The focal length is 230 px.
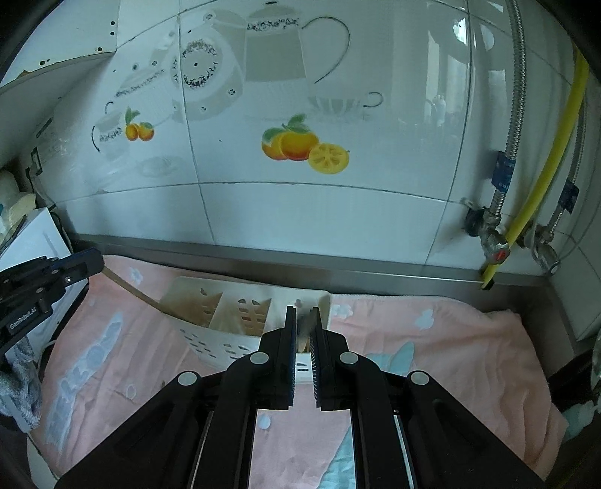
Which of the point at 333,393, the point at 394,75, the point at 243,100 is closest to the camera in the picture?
the point at 333,393

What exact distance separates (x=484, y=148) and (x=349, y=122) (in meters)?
0.169

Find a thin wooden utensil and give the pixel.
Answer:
(302,331)

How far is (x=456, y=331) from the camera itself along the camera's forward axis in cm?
31.0

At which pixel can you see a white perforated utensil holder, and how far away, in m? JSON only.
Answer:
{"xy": [225, 324], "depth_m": 0.248}

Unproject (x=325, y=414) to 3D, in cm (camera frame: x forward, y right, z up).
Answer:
(26.1, 3.5, -21.6)

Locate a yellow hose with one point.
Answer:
[526, 214]

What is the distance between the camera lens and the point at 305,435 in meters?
0.238

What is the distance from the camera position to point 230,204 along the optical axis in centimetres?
30.5

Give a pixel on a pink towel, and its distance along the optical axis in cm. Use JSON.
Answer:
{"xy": [432, 350], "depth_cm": 31.6}

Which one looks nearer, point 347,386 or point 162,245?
point 347,386

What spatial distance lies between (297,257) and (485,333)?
352 mm

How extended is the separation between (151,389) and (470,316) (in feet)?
1.747

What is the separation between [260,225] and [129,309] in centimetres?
35.3

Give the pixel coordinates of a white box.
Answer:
(34, 237)

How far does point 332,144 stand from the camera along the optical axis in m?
0.231

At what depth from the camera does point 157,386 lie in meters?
0.275

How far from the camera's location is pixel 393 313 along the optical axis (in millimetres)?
333

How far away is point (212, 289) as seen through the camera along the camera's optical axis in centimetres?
27.0

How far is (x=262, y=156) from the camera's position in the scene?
254 millimetres

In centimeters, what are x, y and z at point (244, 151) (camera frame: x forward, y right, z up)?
(25.2, -6.6, 12.4)

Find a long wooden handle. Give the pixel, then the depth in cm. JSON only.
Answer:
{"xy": [130, 288], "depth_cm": 18.3}

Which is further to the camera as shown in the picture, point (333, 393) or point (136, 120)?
point (136, 120)
